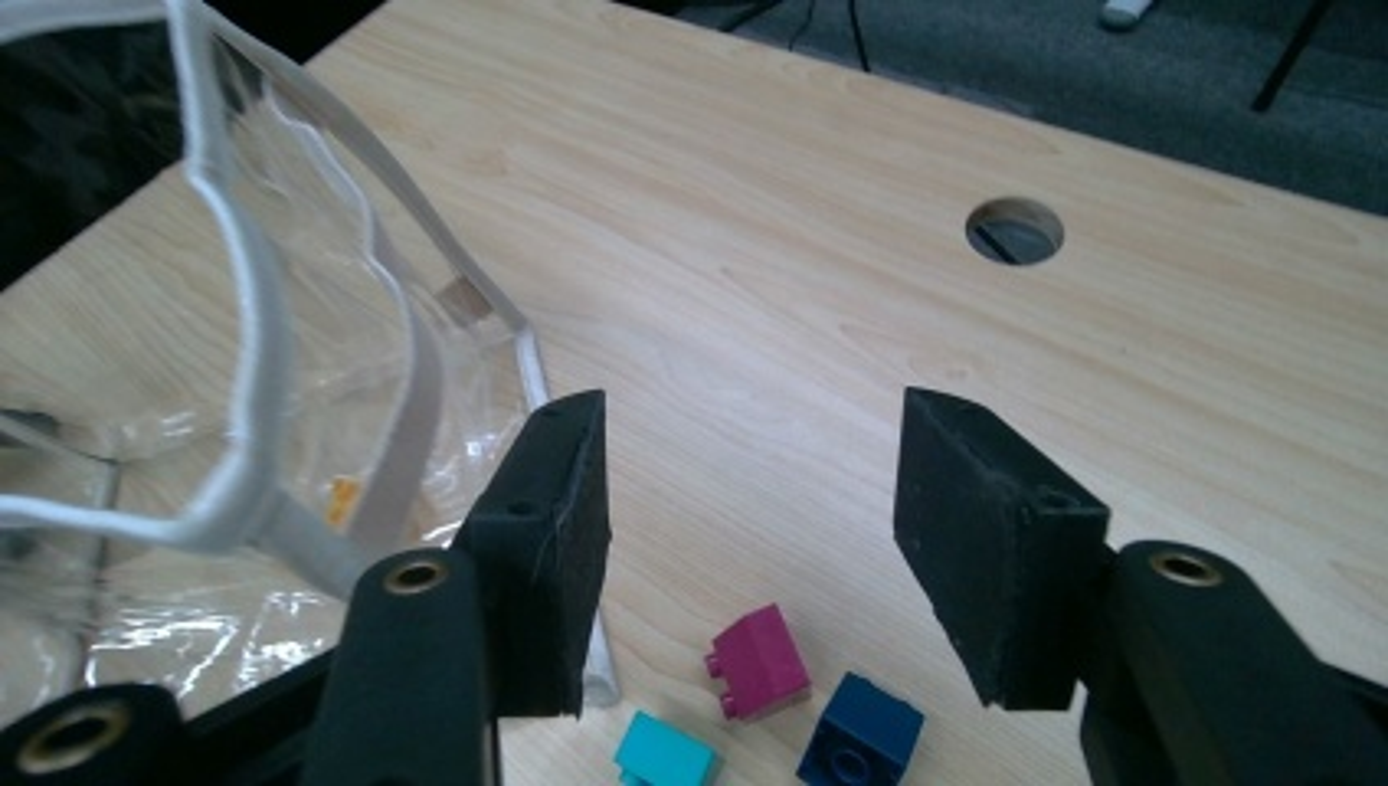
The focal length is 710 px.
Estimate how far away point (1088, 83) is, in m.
1.338
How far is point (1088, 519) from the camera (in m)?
0.068
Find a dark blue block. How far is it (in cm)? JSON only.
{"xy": [869, 728], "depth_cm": 24.3}
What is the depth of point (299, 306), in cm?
43.1
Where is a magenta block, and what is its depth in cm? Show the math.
Pixel: (754, 659)
Edges: (735, 623), (772, 710)
Size in pixels = √((772 − 735)² + (710 − 623)²) = 95 px
Real size ≈ 3.3 cm
Depth = focal length × real size / size in pixels = 710 × 3.3 / 95 = 24.7 cm
